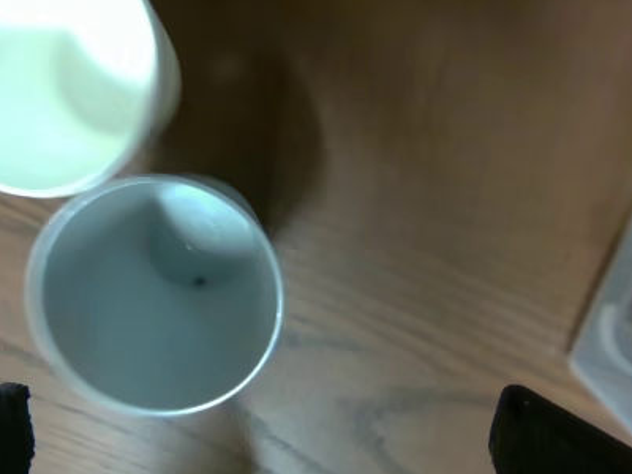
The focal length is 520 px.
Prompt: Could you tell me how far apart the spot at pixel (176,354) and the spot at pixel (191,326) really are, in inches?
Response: 0.8

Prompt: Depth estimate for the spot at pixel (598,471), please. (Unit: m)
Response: 0.071

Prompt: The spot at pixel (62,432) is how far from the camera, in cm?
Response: 24.8

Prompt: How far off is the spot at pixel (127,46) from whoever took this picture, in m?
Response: 0.206

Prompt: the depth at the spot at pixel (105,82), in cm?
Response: 20.9

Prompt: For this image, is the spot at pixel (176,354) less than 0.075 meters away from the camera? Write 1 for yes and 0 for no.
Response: 0

